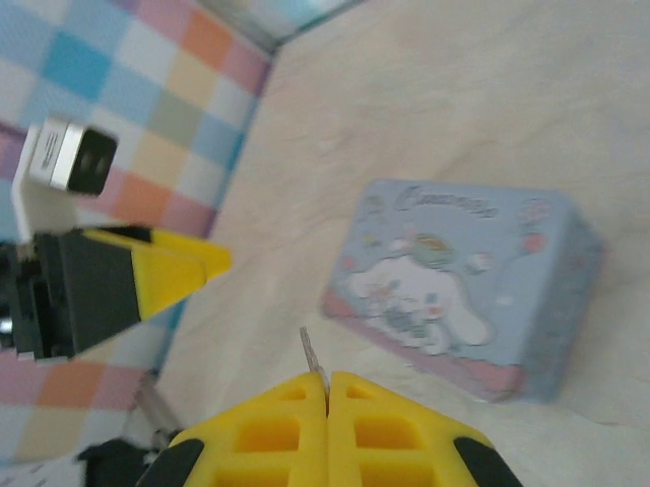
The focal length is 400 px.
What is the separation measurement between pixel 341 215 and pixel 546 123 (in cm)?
23.6

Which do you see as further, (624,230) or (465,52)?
(465,52)

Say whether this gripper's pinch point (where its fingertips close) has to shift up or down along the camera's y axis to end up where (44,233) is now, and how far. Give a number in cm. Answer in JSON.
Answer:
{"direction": "up", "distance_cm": 4.0}

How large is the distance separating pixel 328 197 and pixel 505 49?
25.3 cm

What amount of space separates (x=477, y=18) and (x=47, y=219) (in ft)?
1.46

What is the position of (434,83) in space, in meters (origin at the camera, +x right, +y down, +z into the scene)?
(0.127, -0.180, 0.442)

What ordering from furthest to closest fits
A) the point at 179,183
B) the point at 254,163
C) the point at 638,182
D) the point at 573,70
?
the point at 179,183 → the point at 254,163 → the point at 573,70 → the point at 638,182

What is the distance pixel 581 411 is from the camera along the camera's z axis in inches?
9.80

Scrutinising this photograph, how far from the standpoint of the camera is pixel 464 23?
437 mm

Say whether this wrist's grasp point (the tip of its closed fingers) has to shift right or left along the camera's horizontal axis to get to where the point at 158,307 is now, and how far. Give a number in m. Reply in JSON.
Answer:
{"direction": "left", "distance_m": 0.081}

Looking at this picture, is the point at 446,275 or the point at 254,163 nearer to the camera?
the point at 446,275

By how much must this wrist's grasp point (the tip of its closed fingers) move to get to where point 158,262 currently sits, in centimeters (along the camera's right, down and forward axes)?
(-8.0, -2.7, 10.1)

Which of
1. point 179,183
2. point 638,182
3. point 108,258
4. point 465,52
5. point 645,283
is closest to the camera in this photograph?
point 108,258

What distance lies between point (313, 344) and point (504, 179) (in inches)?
10.30

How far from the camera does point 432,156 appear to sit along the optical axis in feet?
1.34

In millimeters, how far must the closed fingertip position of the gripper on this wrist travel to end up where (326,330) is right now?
356

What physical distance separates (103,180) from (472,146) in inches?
12.33

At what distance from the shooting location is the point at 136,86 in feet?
2.38

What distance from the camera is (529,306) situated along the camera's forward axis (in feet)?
0.72

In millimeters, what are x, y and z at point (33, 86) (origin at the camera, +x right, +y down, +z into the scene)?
(-459, -253, 632)

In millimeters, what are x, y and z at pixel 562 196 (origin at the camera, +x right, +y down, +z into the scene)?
(138, -28, 225)

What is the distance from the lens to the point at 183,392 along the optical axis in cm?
64.3

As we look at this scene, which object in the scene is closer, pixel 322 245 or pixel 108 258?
pixel 108 258

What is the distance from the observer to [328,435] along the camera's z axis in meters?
0.07

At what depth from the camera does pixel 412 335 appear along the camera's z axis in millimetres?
270

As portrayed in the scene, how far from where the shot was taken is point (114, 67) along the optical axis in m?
0.70

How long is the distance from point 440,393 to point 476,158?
211 mm
